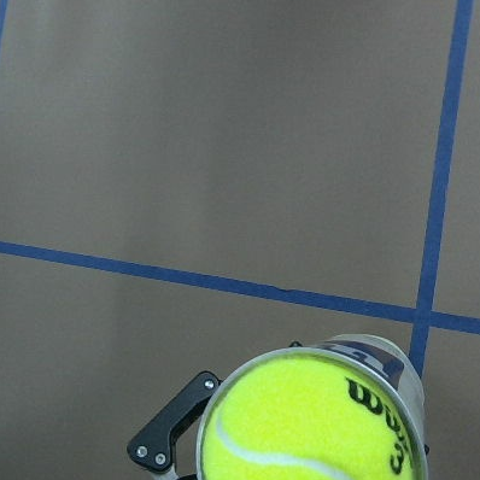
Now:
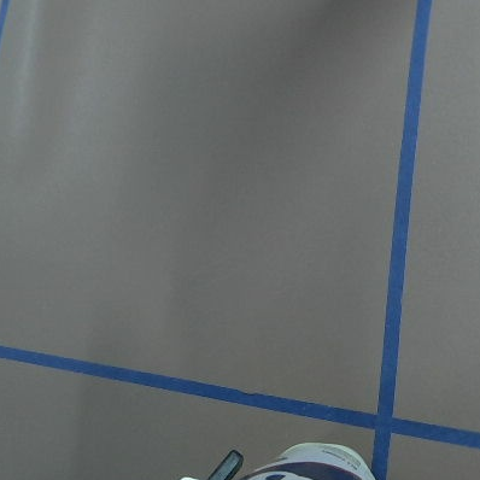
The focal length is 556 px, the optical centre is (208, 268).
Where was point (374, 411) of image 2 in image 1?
[413, 305]
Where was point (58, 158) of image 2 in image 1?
[86, 54]
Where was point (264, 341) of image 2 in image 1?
[302, 238]
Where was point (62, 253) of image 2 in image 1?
[94, 154]
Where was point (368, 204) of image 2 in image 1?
[414, 93]
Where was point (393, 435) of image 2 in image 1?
[432, 329]
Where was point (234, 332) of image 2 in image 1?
[271, 229]
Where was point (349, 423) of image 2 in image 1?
[387, 317]
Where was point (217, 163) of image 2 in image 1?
[254, 54]
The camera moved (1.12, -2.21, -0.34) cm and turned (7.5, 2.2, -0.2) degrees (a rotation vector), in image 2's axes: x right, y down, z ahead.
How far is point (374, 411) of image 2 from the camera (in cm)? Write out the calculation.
Same point in image 1: (413, 305)
Lens distortion: small
Corrected for the turn = (413, 305) rotated by (-7.5, -2.2, 0.2) degrees = (392, 379)
Shift in y = 379 - 411 = -32 px
Pixels from centre = 379 - 268 = 111 px
Depth = (focal length · move down - pixels from centre · move ahead) / shift = (556 · (-2.21) - 111 · (-0.34)) / (-32) = (-1228.76 - (-37.74)) / (-32) = -1191.02 / (-32) = 37.2 cm
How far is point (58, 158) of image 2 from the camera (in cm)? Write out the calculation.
Same point in image 1: (86, 54)
Lens distortion: small
Corrected for the turn = (86, 54) rotated by (-7.5, -2.2, 0.2) degrees = (69, 132)
Shift in y = 132 - 158 = -26 px
Pixels from centre = 132 - 268 = -136 px
Depth = (focal length · move down - pixels from centre · move ahead) / shift = (556 · (-2.21) - (-136) · (-0.34)) / (-26) = (-1228.76 - 46.24) / (-26) = -1275 / (-26) = 49.0 cm
